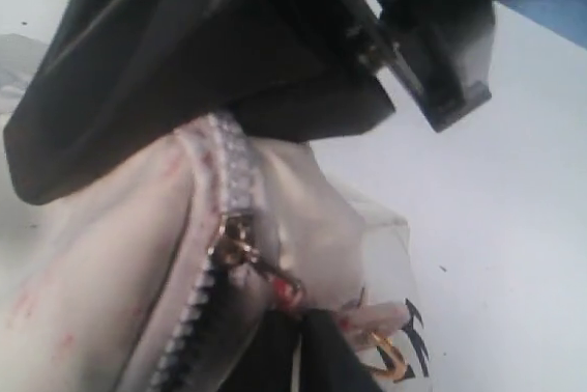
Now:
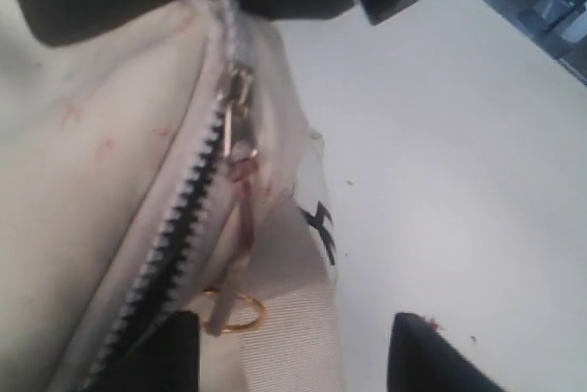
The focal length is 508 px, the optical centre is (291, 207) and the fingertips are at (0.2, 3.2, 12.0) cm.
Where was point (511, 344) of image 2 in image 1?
out of view
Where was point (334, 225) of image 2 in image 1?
[425, 325]
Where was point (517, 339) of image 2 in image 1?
out of view
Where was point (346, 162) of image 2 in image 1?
[437, 245]
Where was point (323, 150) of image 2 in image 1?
[408, 238]
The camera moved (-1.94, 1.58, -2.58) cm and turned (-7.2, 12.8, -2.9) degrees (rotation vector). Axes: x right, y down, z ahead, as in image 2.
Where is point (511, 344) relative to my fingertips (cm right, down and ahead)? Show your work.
In image 1: out of view, so can't triangulate
Depth by eye ≈ 32.5 cm
Right of the camera ≈ 13.9 cm
Down from the camera ≈ 8.7 cm
From the fingertips = (right, down, depth) − fingertips = (13.9, 8.7, 32.5) − (0.2, 3.2, 12.0) = (13.7, 5.5, 20.5) cm
If I closed now, would that point be between the fingertips? no
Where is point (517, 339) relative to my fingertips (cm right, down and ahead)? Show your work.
In image 1: out of view, so can't triangulate
Depth by eye ≈ 32.9 cm
Right of the camera ≈ 14.5 cm
Down from the camera ≈ 8.4 cm
From the fingertips = (right, down, depth) − fingertips = (14.5, 8.4, 32.9) − (0.2, 3.2, 12.0) = (14.3, 5.2, 20.9) cm
If I closed now, would that point be between the fingertips? no
